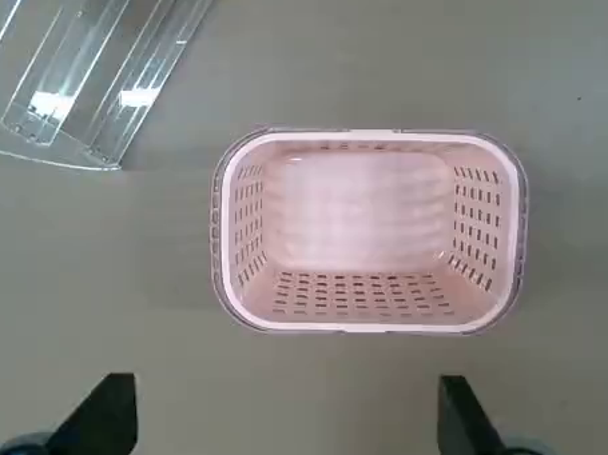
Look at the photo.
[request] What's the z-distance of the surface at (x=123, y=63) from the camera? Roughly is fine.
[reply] 25 inches
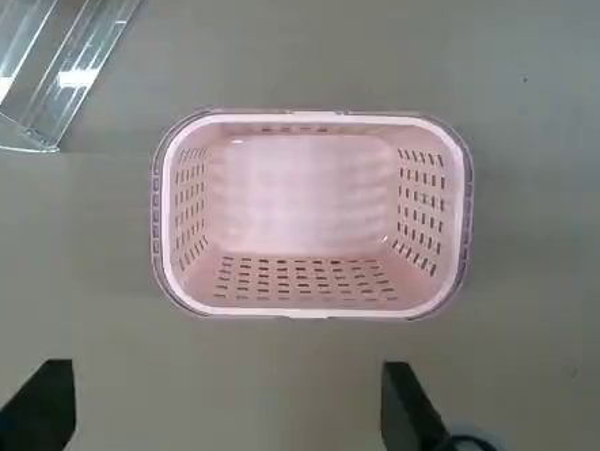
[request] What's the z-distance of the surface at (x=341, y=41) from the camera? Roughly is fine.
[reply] 25 inches
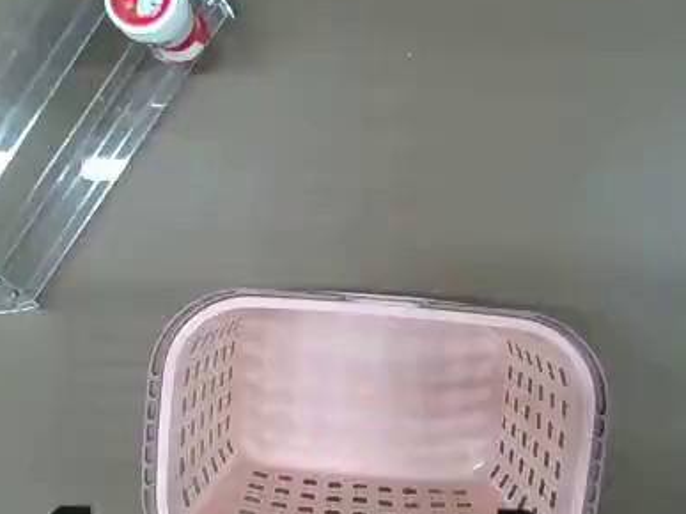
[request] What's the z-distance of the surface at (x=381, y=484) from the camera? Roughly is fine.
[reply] 24 inches
